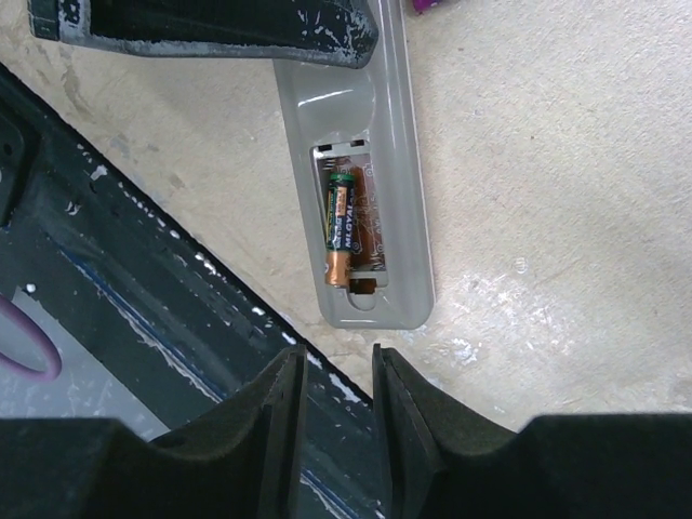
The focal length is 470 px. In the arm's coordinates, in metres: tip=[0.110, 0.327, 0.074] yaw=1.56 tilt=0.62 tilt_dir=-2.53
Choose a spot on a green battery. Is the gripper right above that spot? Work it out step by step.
Green battery: pixel (342, 184)
Going straight down, the gripper lands at: (383, 299)
Error right in the picture ≈ -0.015 m
Error up in the picture ≈ 0.046 m
Picture right, in the arm's axes = (cos(yaw), sin(yaw)) = (cos(1.56), sin(1.56)) = (0.011, 1.000)
Picture up, in the arm's axes = (-sin(yaw), cos(yaw)) = (-1.000, 0.011)
Move = error right × picture right + error up × picture up = -0.015 × (0.011, 1.000) + 0.046 × (-1.000, 0.011) = (-0.046, -0.014) m
Target = tip + move = (0.110, 0.327) + (-0.046, -0.014) = (0.064, 0.313) m
Length of the move = √((-0.046)² + (-0.014)²) = 0.048 m
Lined up (within 0.02 m)? 0.048 ≥ 0.02, so no
